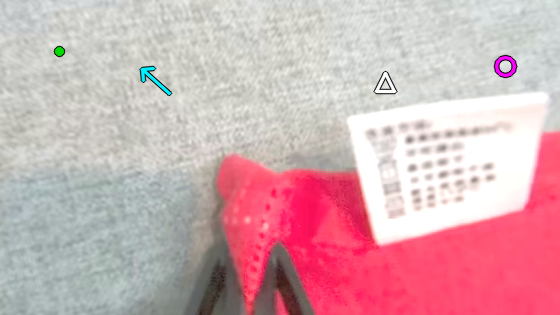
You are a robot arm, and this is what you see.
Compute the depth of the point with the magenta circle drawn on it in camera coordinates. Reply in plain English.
The point with the magenta circle drawn on it is at a depth of 5.1 in.

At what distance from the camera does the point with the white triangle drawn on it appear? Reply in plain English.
The point with the white triangle drawn on it has a depth from the camera of 4.7 in.

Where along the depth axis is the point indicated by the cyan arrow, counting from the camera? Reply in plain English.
From the viewpoint of this photo, the point indicated by the cyan arrow is 4.1 in away.

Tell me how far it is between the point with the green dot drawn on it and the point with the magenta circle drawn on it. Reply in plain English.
The distance of the point with the green dot drawn on it from the point with the magenta circle drawn on it is about 3.9 in.

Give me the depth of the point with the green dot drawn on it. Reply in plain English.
The point with the green dot drawn on it has a depth from the camera of 4.0 in.

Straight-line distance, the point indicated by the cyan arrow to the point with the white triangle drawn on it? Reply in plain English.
In the real scene, the point indicated by the cyan arrow and the point with the white triangle drawn on it are separated by 2.0 in, point to point.

